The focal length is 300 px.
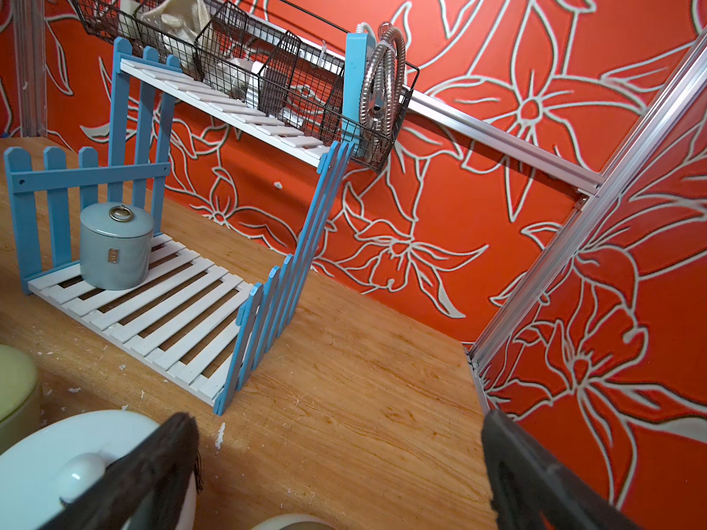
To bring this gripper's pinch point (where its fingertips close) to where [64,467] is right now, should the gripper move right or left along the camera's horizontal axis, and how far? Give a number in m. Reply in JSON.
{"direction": "left", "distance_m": 0.151}

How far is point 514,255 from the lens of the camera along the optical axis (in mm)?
645

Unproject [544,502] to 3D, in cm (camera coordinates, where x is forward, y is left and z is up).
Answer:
(7.2, -4.4, -5.1)

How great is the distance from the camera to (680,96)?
0.488 meters

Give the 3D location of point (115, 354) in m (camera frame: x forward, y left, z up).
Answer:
(0.340, 0.285, -0.100)

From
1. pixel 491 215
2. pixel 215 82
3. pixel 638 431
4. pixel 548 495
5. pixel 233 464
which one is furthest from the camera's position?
pixel 491 215

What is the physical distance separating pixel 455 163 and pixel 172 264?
0.550 m

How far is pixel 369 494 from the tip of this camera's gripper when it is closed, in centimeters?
31.4

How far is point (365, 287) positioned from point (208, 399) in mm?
446

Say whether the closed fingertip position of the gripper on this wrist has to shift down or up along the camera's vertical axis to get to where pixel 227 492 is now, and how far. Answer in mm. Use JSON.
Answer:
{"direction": "down", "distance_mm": 156}

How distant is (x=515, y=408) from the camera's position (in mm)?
573

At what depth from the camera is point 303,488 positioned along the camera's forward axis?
0.316 metres

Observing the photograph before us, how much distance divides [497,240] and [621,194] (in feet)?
0.660

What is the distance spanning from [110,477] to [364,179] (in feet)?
2.018

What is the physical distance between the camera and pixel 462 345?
2.442 feet

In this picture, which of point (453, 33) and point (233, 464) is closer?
point (233, 464)

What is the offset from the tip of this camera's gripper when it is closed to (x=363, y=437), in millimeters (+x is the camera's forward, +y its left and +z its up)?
(301, -16, -164)

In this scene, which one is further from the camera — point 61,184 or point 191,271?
point 191,271

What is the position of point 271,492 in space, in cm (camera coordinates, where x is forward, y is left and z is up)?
(30.1, 8.4, -21.5)

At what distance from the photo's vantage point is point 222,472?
295 millimetres

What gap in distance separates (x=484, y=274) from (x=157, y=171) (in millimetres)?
660

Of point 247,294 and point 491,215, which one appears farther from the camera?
point 491,215

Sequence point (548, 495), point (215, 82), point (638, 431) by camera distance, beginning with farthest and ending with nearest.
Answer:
1. point (215, 82)
2. point (638, 431)
3. point (548, 495)

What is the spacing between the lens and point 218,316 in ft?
1.438

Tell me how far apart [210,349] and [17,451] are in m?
0.228

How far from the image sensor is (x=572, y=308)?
539 millimetres

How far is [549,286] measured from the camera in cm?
61.9
